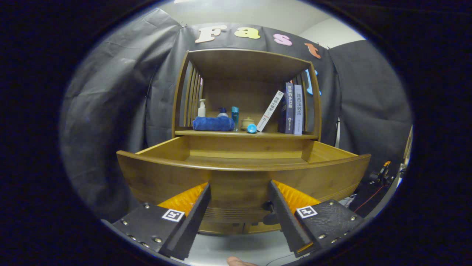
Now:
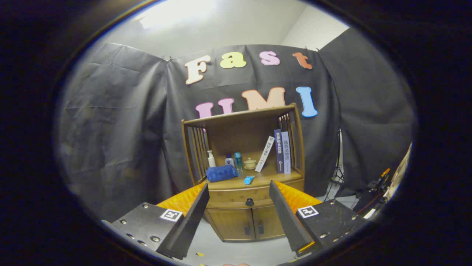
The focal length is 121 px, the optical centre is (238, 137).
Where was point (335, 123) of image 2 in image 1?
[335, 110]
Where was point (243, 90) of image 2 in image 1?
hidden
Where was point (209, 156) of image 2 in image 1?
[200, 106]
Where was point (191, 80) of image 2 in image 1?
[201, 40]
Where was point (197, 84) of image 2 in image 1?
[206, 43]
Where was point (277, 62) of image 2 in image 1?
[289, 43]
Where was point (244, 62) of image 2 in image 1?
[258, 36]
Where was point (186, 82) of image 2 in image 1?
[196, 41]
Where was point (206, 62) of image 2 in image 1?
[221, 30]
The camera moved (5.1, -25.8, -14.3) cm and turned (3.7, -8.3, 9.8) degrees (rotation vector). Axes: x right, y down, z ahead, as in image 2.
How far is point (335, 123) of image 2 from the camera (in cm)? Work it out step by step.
Same point in image 1: (335, 110)
Lens distortion: too large to triangulate
Depth by eye ≈ 84.9 cm
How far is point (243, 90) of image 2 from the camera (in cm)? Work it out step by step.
Same point in image 1: hidden, so can't triangulate
Depth by eye ≈ 86.4 cm
